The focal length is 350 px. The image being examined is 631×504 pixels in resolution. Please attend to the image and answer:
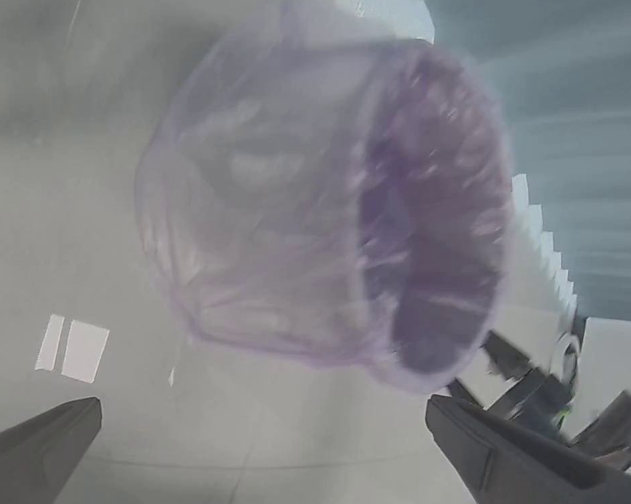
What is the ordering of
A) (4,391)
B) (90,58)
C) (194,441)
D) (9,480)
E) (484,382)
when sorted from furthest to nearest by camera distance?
1. (484,382)
2. (194,441)
3. (90,58)
4. (4,391)
5. (9,480)

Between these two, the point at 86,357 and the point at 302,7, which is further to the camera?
the point at 302,7

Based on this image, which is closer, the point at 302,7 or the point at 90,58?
the point at 90,58

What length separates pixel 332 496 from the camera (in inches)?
21.05

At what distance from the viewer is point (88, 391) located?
0.281m

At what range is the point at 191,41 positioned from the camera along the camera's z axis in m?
0.325

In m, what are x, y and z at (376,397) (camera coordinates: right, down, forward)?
(0.108, 0.248, 0.582)

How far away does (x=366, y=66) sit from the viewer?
0.541ft

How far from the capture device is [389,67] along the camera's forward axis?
0.167 m

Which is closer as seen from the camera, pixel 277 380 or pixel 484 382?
pixel 277 380

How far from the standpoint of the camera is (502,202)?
0.271 metres

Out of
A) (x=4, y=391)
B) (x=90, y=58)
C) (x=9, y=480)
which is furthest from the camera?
(x=90, y=58)

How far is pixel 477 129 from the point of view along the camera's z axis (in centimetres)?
26.5

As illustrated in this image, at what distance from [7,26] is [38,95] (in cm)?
7.7

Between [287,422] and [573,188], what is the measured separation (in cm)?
95.6

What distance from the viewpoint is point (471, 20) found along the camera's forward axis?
0.523 m

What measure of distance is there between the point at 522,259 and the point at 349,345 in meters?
1.112

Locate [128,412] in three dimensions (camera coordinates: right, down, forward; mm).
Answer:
(-186, 169, 308)

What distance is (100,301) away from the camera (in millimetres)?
288

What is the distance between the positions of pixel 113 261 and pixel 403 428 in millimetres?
621

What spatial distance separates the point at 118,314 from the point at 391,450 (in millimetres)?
584

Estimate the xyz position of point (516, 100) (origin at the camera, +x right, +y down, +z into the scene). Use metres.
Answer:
(0.435, -0.311, 0.664)

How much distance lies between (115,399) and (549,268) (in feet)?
5.190
